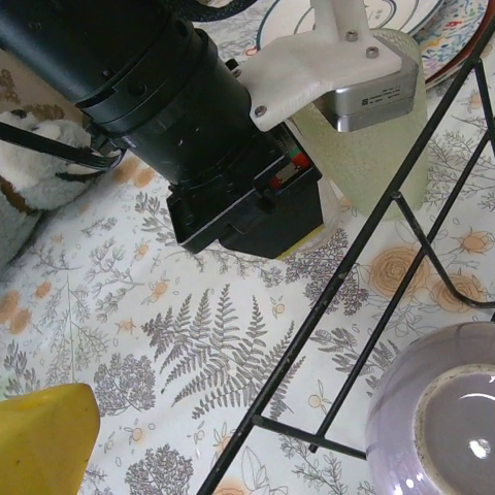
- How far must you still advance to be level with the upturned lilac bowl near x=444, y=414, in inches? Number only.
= 1.6
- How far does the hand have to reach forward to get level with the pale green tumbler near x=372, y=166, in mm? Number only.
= 170
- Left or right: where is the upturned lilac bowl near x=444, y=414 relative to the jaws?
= right
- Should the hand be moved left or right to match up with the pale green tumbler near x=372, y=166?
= right
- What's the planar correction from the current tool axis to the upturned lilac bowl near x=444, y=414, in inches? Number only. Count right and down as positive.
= 2.2, 1.9
